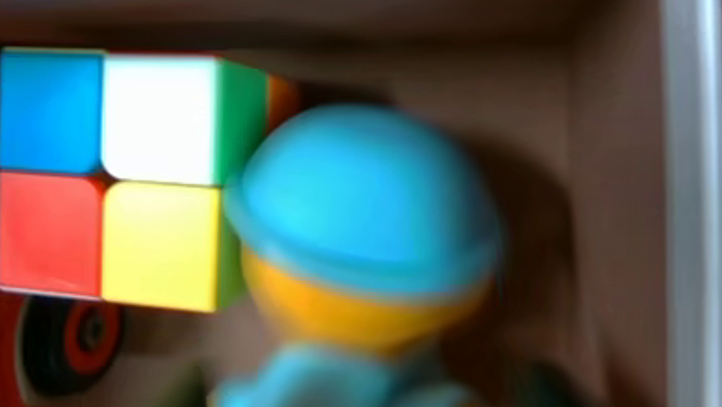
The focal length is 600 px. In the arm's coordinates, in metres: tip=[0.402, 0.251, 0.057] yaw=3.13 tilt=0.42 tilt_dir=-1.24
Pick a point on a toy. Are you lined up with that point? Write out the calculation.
Toy: at (362, 214)
Where the gripper would land: (369, 384)
Error right in the picture ≈ -0.002 m
Error up in the picture ≈ 0.026 m
Picture right, in the arm's axes = (cos(yaw), sin(yaw)) = (cos(3.13), sin(3.13)) = (-1.000, 0.012)
Picture up, in the arm's axes = (-sin(yaw), cos(yaw)) = (-0.012, -1.000)
Move = error right · picture right + error up · picture up = -0.002 · (-1.000, 0.012) + 0.026 · (-0.012, -1.000) = (0.002, -0.026) m
Goal = tip + move = (0.402, 0.251) + (0.002, -0.026) = (0.404, 0.225) m
Length of the move = √(0.002² + (-0.026)²) = 0.026 m
Lined up (within 0.02 m)? 0.026 ≥ 0.02, so no
